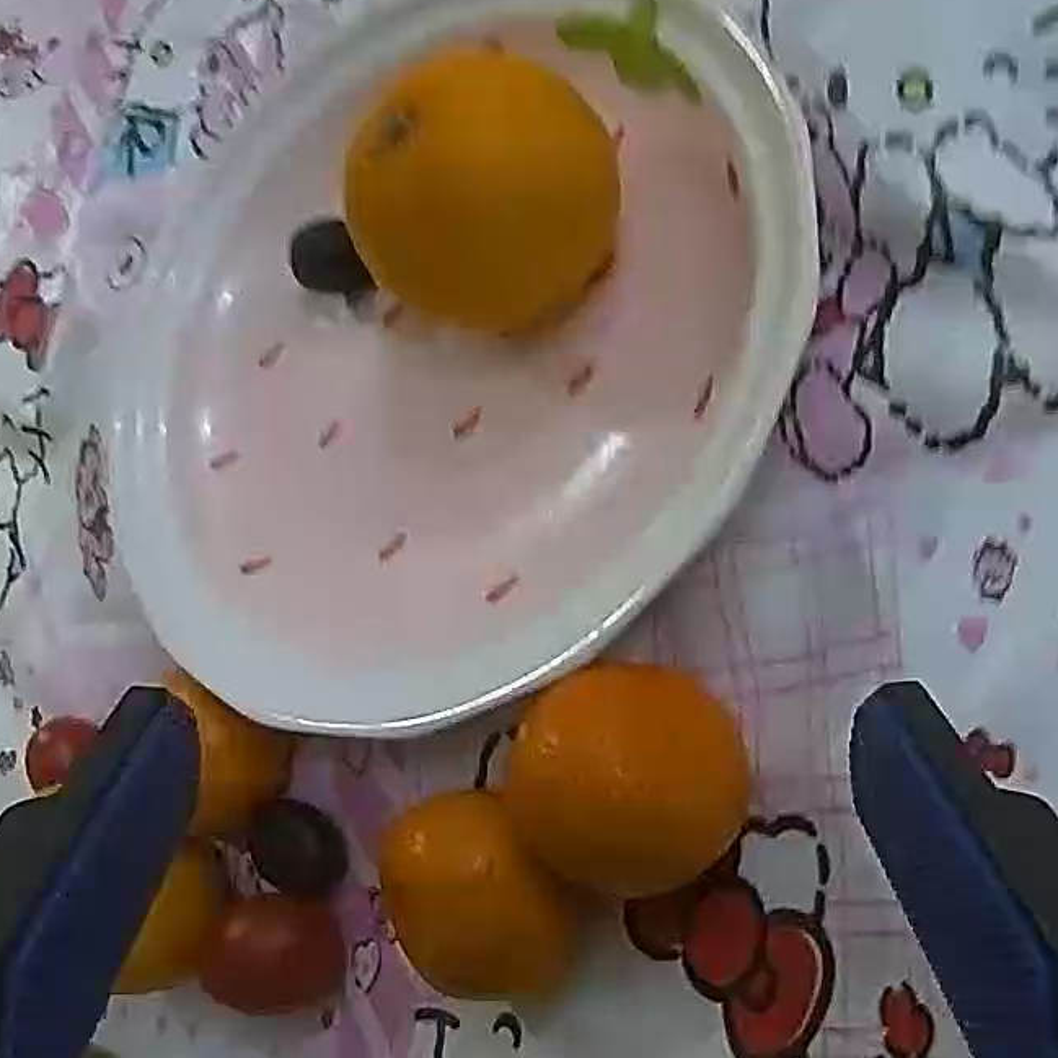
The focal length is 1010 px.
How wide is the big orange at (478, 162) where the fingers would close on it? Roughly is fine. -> 6 cm
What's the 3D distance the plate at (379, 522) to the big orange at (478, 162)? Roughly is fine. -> 9 cm
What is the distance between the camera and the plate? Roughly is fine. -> 24 cm
